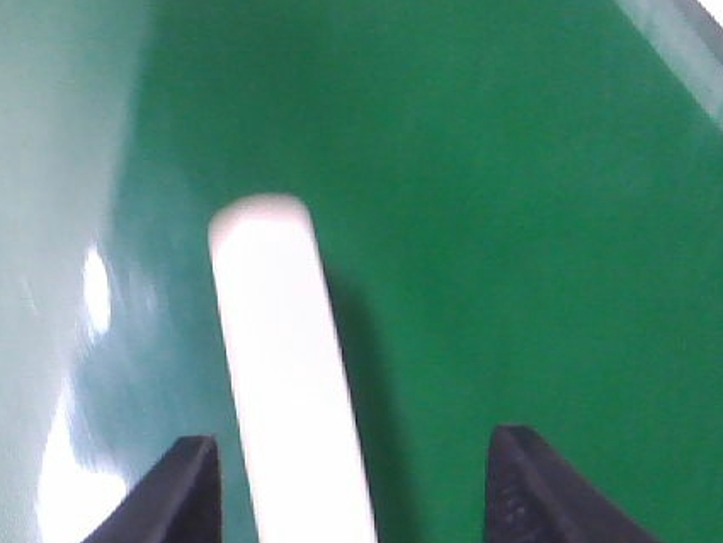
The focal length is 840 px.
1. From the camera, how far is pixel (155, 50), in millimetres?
408 mm.
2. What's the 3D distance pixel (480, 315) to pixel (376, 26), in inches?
6.1 in.
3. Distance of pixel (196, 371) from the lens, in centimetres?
35.0 cm.
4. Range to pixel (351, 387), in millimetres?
350 mm.
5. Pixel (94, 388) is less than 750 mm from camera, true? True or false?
True.
